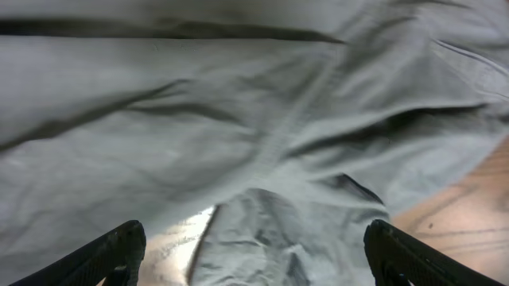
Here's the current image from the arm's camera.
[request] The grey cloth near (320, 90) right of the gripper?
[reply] yes
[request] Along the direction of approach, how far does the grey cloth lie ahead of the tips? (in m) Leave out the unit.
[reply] 0.188
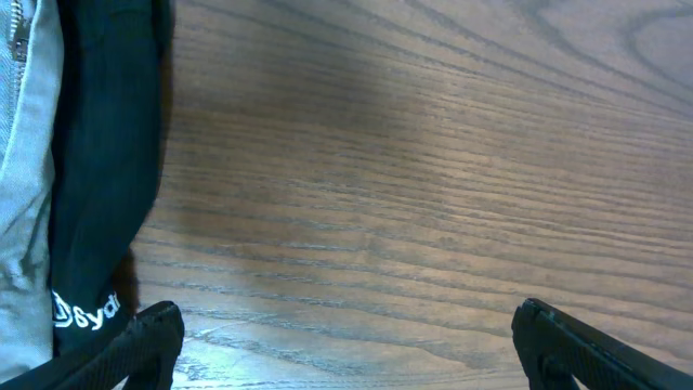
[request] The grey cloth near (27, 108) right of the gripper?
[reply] no
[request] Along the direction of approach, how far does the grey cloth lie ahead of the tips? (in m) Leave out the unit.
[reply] 0.068
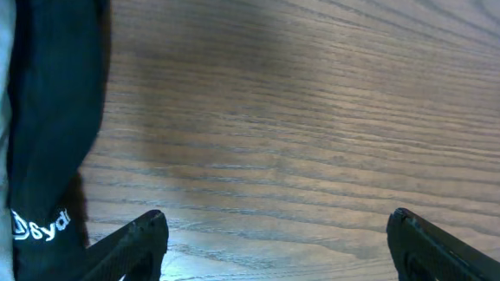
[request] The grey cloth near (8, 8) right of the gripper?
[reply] no
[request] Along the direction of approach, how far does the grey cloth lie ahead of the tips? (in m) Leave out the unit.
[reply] 0.080
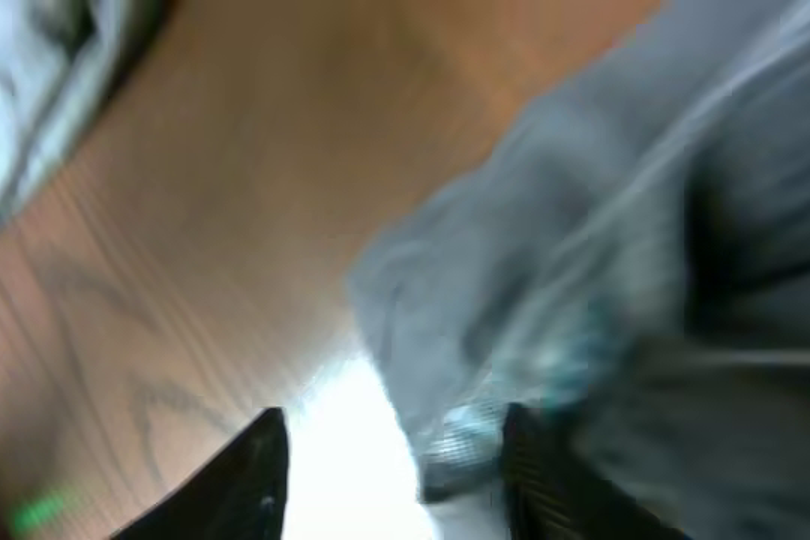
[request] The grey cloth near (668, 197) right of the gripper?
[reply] yes
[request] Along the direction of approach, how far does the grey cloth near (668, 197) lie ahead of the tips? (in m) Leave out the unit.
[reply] 0.084
